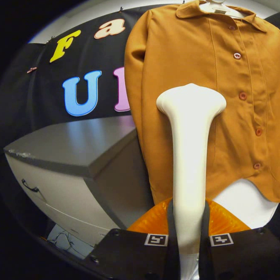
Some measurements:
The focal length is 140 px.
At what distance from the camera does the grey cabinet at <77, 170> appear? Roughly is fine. 138 mm
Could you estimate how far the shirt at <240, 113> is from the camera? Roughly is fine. 206 mm
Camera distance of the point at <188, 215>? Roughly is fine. 96 mm
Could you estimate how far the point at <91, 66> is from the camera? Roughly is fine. 779 mm
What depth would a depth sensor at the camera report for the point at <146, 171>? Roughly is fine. 302 mm
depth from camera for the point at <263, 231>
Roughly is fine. 40 mm
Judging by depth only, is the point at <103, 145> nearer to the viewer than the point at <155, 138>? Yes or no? yes
